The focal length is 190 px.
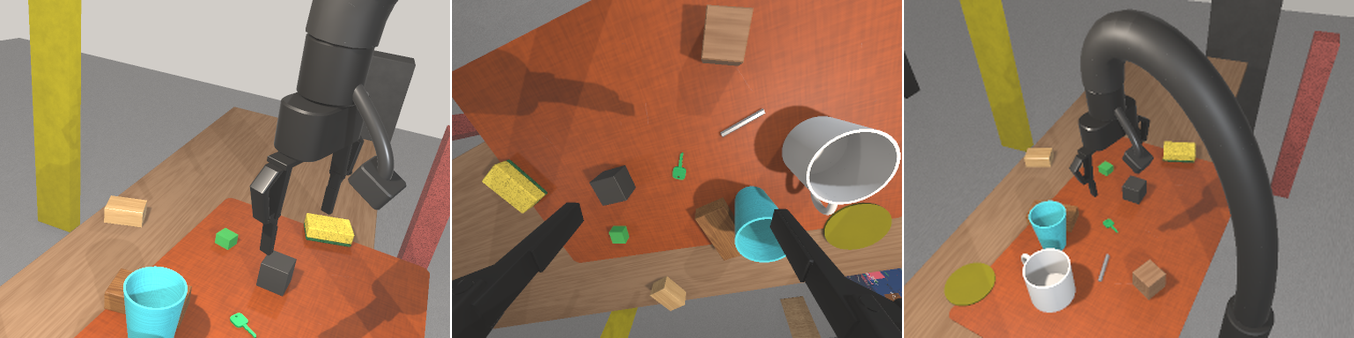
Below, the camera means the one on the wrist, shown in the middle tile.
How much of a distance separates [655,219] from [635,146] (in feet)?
0.502

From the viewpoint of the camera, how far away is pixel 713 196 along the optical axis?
34.3cm

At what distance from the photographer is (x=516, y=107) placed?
33.6 cm

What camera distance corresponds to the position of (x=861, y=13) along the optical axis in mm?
218

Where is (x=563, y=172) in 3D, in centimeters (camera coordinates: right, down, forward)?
(-21.3, 0.7, 37.4)

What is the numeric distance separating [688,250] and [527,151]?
0.367 metres

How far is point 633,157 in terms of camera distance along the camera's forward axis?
0.338m

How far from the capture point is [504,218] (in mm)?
455

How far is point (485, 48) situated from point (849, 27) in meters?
1.790

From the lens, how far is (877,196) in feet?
0.968

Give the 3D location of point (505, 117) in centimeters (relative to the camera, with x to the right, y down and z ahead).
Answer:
(-29.1, -8.7, 34.7)

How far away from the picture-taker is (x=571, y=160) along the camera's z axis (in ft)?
1.182

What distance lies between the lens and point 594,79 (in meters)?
0.297

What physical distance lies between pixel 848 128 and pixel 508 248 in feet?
2.374

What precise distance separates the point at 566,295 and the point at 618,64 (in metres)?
0.624

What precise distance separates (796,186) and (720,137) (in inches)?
6.06

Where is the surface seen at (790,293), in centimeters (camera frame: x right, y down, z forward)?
(106.5, 117.2, 168.8)

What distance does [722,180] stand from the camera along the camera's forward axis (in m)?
0.328
